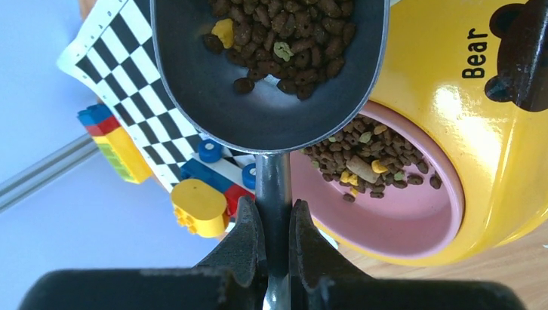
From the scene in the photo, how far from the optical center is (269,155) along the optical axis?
113 millimetres

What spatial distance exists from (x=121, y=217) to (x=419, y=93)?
1.925 feet

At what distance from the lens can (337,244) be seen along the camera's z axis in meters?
0.343

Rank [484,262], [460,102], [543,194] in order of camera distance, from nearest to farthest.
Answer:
[460,102] → [543,194] → [484,262]

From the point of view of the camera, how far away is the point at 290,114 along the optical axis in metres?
0.123

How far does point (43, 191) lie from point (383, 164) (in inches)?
24.00

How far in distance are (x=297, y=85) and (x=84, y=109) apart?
51.0 centimetres

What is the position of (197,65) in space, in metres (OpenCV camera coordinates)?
(-0.028, -0.032, 0.121)

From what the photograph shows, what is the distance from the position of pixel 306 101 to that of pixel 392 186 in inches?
5.19

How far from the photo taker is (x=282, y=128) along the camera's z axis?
119mm

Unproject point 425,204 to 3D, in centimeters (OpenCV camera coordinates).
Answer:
(10.1, 3.3, 21.3)

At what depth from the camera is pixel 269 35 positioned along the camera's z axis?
12.2 cm

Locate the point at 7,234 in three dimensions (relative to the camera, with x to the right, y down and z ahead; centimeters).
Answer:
(-43.3, 12.9, 53.3)

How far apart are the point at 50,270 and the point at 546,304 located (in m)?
0.643

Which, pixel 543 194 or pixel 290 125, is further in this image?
pixel 543 194

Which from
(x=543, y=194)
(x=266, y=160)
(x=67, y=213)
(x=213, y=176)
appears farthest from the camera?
(x=67, y=213)

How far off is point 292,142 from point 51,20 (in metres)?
0.435

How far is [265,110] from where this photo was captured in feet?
0.410

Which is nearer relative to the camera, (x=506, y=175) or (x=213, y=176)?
(x=506, y=175)

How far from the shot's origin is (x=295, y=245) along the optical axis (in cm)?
8.9

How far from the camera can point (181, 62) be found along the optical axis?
115mm

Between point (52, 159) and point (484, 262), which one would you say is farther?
point (52, 159)

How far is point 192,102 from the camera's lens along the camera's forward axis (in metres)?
0.115
